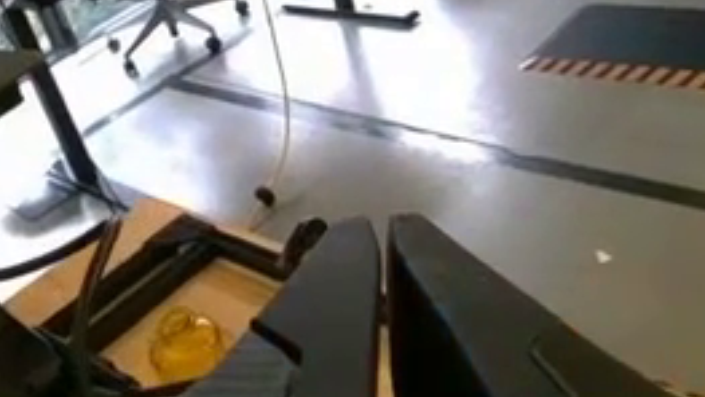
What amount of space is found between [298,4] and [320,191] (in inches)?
59.54

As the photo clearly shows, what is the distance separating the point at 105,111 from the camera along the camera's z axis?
3460mm

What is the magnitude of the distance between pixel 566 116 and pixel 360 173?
64.0 centimetres

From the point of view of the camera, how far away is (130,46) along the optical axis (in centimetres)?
373.5

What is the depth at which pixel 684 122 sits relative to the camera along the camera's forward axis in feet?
8.14

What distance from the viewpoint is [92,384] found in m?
0.39

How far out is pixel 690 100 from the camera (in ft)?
8.42

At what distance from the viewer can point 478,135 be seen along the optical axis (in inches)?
105.39

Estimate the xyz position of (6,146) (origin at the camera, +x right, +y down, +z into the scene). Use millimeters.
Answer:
(-1382, -208, 3389)

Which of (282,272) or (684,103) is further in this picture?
(684,103)

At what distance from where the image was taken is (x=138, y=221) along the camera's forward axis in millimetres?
1035

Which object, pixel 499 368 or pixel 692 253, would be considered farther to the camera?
pixel 692 253

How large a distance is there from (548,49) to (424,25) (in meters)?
0.59

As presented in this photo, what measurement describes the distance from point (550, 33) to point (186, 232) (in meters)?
2.40

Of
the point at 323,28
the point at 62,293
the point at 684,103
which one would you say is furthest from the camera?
the point at 323,28

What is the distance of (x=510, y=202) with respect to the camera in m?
2.38

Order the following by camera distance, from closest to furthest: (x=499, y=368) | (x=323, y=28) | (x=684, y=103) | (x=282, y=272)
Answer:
(x=499, y=368) < (x=282, y=272) < (x=684, y=103) < (x=323, y=28)

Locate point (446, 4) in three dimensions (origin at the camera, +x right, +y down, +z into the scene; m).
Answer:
(0.384, -0.805, 3.559)

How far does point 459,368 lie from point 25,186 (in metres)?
3.23

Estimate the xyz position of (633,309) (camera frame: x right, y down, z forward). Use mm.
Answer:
(605, 234, 1961)

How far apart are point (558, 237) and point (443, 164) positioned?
0.50m

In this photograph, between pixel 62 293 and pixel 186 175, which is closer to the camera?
pixel 62 293

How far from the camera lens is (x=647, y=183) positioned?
7.555ft
